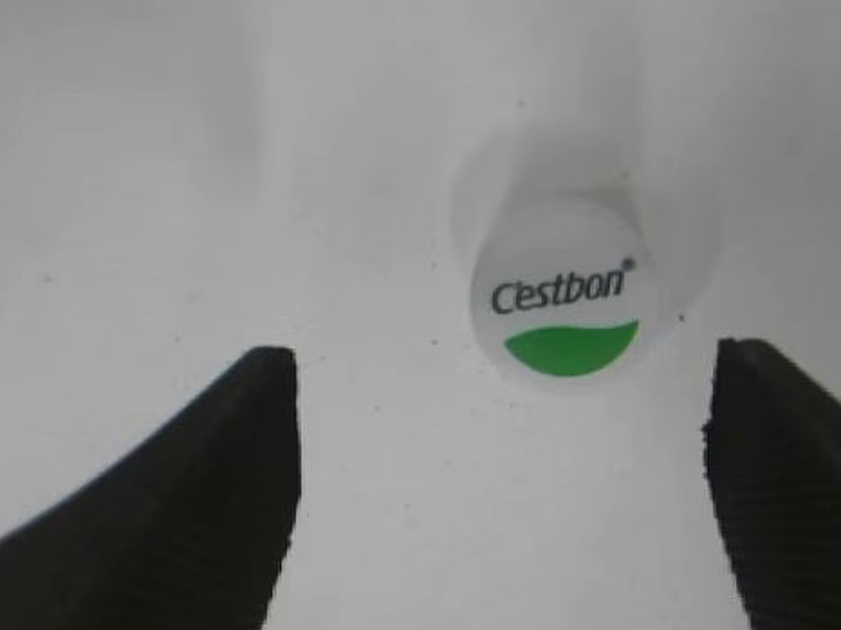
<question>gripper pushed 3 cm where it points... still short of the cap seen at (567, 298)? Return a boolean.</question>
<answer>False</answer>
